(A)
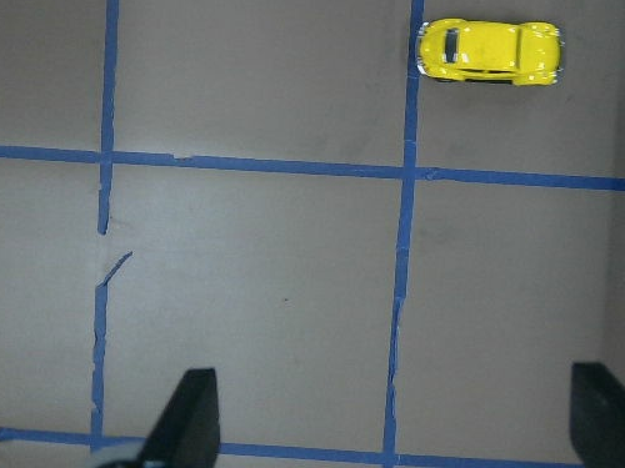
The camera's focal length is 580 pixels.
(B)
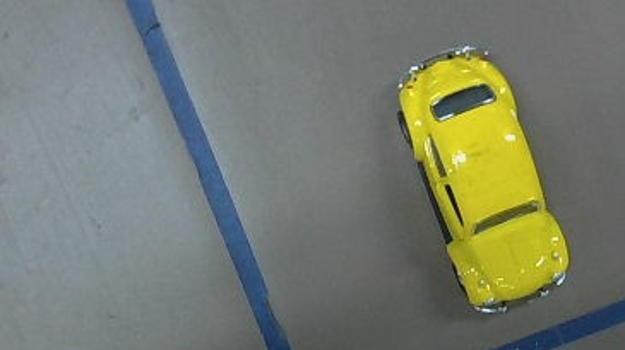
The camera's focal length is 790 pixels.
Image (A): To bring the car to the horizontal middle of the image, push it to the left.
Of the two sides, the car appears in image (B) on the right.
